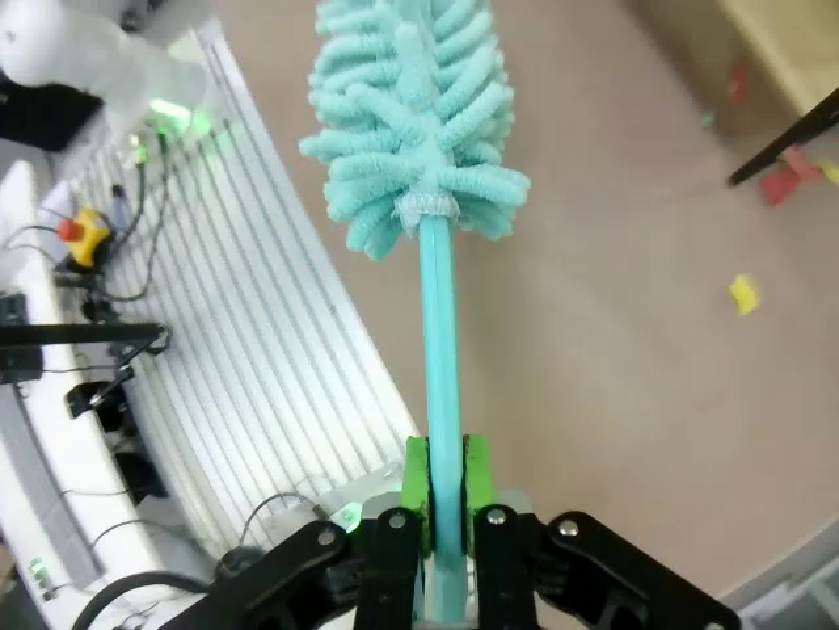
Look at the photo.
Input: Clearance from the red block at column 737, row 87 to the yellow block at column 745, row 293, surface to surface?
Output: 18.0 cm.
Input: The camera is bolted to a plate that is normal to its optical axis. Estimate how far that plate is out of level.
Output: 14 deg.
